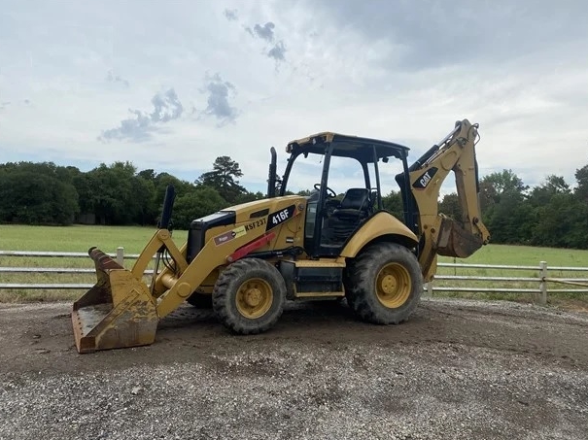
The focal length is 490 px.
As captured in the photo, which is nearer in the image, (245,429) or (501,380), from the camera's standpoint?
(245,429)

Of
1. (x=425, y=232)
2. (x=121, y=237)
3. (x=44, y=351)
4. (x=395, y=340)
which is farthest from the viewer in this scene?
(x=121, y=237)

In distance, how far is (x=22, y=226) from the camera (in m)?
53.0

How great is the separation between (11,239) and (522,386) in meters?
32.1

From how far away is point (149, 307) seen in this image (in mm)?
5509

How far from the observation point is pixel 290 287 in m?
6.67

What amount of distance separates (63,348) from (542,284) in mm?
9884

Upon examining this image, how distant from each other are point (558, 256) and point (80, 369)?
40.7 metres

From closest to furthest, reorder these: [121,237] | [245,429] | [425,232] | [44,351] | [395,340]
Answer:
1. [245,429]
2. [44,351]
3. [395,340]
4. [425,232]
5. [121,237]

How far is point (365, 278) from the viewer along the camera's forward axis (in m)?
6.91

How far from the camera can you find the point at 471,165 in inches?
335

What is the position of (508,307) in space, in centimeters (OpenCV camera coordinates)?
(434, 177, 989)

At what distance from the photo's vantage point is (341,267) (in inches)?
273

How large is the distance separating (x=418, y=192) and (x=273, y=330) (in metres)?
3.39

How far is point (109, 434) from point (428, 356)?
3.62 m

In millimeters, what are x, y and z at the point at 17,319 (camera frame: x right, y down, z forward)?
(-3889, 1397, 6885)

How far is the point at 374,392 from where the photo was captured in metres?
4.83

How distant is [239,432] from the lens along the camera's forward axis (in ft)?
13.0

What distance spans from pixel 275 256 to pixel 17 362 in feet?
11.0

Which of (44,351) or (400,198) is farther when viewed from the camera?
(400,198)

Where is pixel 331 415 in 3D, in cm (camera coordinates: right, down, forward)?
(34, 174, 435)

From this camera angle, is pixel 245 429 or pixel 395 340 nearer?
pixel 245 429

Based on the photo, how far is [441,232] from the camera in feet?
26.8
